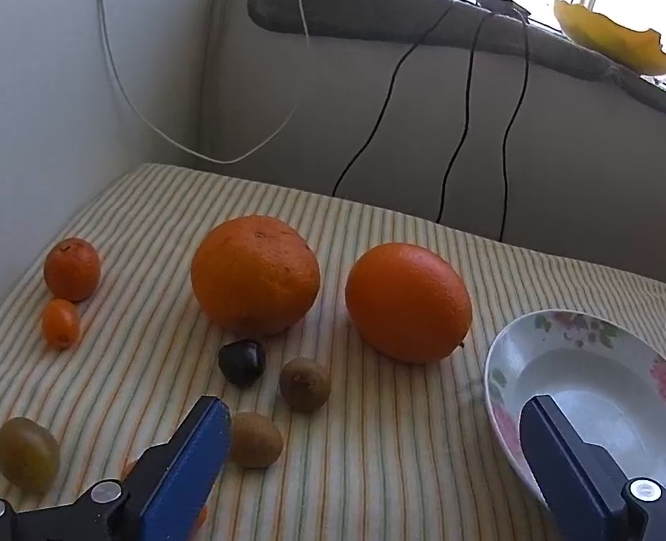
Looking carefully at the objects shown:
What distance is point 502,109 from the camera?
451mm

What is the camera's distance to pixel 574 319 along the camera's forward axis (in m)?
0.270

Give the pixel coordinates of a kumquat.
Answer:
(62, 323)

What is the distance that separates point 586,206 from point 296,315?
17.98 inches

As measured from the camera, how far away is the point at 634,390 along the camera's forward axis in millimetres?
243

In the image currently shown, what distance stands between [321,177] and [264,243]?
0.313 metres

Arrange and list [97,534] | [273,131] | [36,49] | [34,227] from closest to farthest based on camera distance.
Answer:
[97,534] < [36,49] < [34,227] < [273,131]

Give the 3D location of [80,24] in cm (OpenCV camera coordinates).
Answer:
(-18.3, -17.3, 23.9)

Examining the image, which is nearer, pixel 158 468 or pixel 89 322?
pixel 158 468

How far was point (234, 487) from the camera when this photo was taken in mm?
180

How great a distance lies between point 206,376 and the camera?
228 mm

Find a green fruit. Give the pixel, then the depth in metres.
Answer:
[26,453], 0.145 metres

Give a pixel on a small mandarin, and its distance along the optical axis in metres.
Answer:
(73,269), 0.237 metres

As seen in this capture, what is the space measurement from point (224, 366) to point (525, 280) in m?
0.258

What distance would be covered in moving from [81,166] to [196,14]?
0.755 feet

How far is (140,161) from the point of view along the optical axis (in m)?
0.402

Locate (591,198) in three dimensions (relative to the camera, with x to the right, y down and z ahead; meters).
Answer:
(0.337, -0.098, 0.504)

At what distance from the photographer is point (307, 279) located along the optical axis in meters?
0.245

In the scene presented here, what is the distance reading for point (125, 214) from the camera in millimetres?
324
